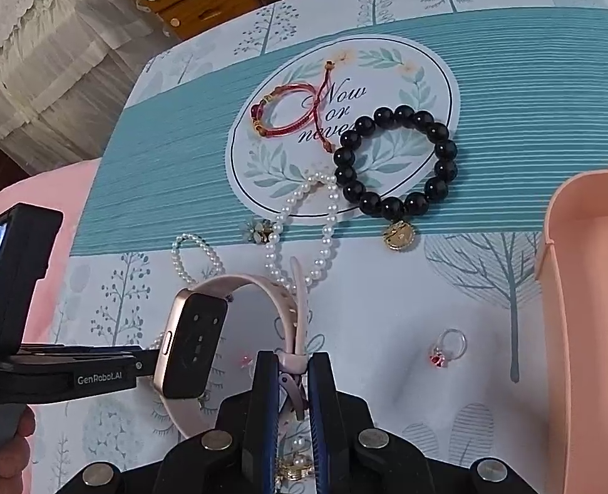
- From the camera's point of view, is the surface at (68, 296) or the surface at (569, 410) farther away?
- The surface at (68, 296) is deeper.
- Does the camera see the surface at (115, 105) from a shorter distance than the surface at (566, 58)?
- Nope
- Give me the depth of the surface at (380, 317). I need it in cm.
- 21.8 cm, roughly.
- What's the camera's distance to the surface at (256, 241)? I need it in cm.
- About 28.1 cm from the camera.
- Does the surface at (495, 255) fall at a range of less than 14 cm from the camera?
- Nope
